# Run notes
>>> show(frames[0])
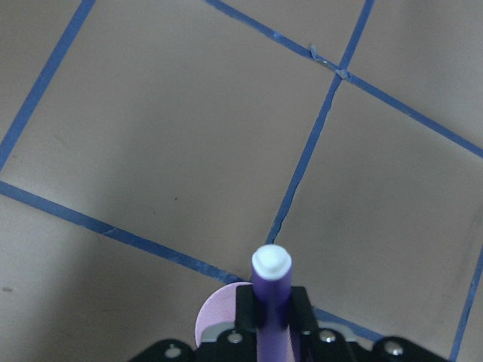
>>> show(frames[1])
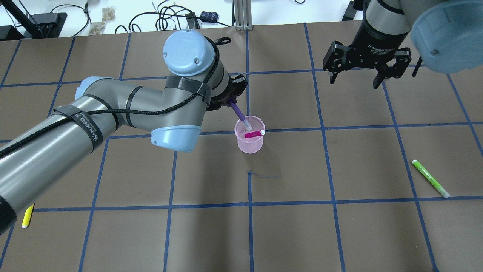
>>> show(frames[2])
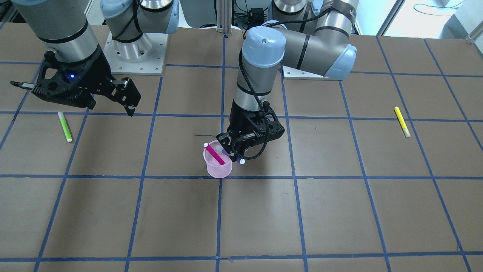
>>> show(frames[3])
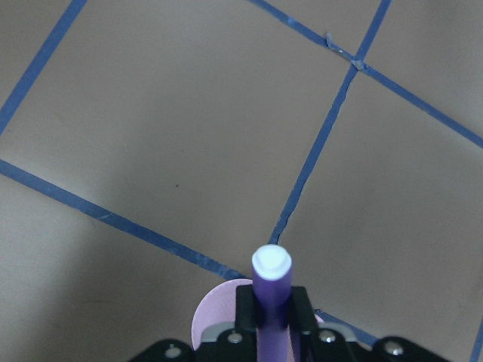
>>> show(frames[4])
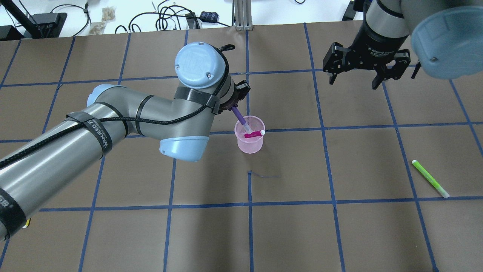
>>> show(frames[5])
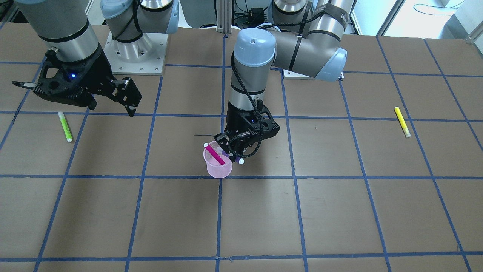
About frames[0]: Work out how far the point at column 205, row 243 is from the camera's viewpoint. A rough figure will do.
0.32 metres.
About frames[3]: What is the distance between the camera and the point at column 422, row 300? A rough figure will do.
0.35 metres.
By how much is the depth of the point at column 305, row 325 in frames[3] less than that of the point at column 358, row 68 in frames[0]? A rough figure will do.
0.26 metres.
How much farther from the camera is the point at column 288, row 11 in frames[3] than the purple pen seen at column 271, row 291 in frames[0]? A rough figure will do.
0.21 metres.
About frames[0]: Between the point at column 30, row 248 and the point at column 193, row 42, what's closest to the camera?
The point at column 30, row 248.
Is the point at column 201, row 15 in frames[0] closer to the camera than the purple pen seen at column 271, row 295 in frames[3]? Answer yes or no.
No.
